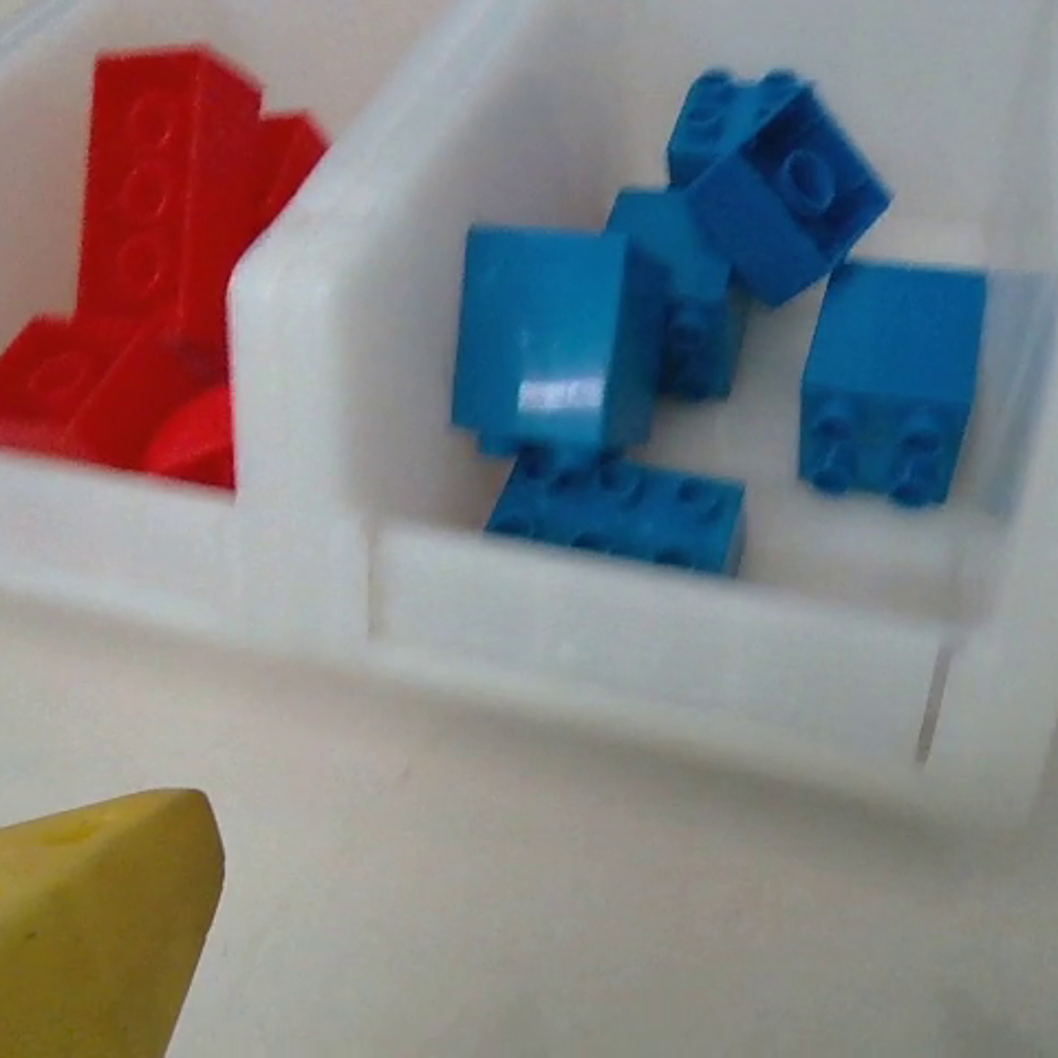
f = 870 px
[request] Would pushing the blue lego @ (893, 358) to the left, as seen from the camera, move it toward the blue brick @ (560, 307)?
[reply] Yes.
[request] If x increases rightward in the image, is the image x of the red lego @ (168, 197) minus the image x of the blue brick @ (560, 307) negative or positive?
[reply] Negative.
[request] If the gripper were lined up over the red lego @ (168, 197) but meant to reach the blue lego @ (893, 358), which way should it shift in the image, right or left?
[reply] Right.
